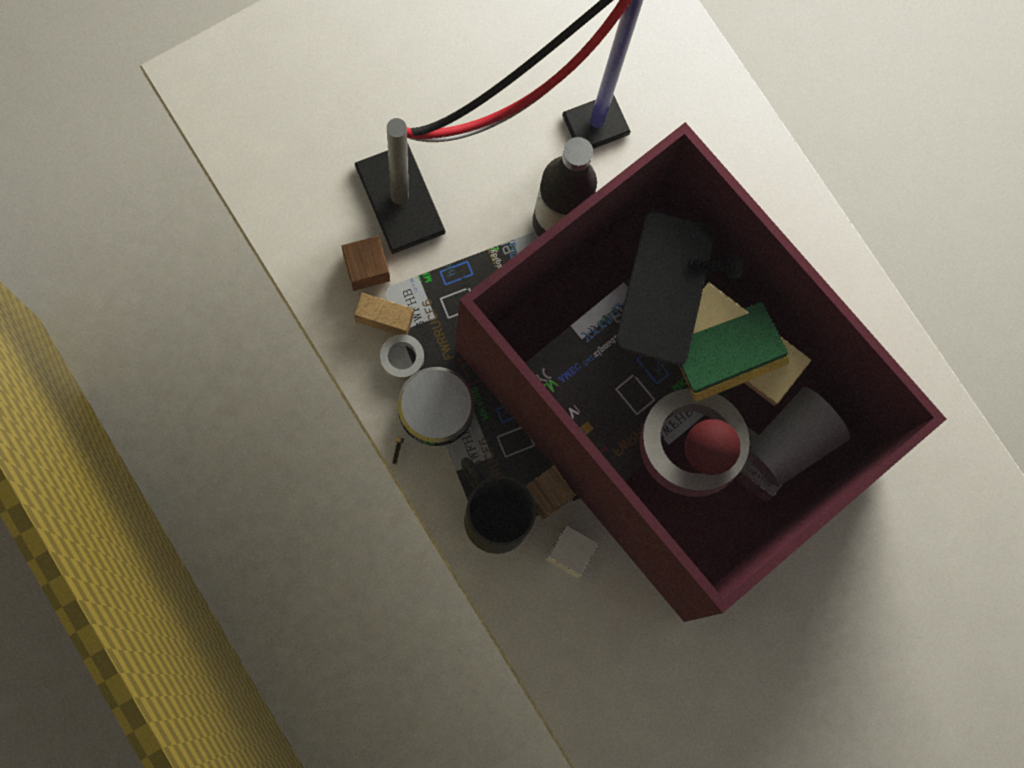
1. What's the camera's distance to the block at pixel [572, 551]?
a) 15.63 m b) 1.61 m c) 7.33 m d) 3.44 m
b
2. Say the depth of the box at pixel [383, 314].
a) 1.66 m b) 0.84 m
a
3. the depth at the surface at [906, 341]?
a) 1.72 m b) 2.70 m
a
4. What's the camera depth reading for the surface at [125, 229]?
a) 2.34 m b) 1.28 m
a
